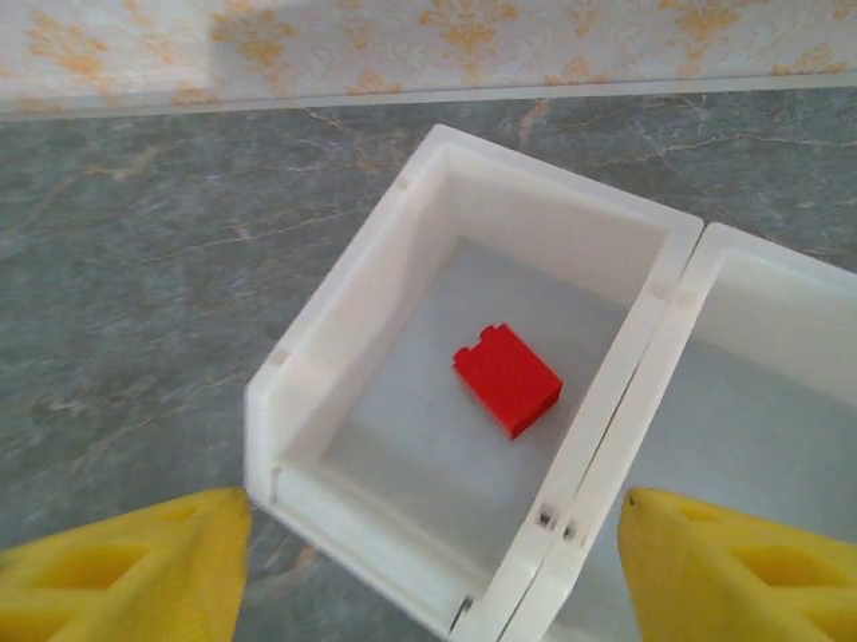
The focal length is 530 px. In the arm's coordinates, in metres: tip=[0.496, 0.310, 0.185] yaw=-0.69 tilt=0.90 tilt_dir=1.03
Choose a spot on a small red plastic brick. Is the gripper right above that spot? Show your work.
Small red plastic brick: at (501, 371)
Where the gripper would land: (497, 539)
Gap right in the picture ≈ 0.007 m
Gap up in the picture ≈ 0.068 m
Picture right, in the arm's axes = (cos(yaw), sin(yaw)) = (cos(-0.69), sin(-0.69)) = (0.771, -0.637)
Picture up, in the arm's axes = (-sin(yaw), cos(yaw)) = (0.637, 0.771)
Move = gap right * picture right + gap up * picture up = 0.007 * (0.771, -0.637) + 0.068 * (0.637, 0.771) = (0.049, 0.048) m
Goal = tip + move = (0.496, 0.310) + (0.049, 0.048) = (0.545, 0.358) m
Length of the move = sqrt(0.049^2 + 0.048^2) = 0.069 m
Lined up (within 0.02 m)? 0.069 >= 0.02, so no
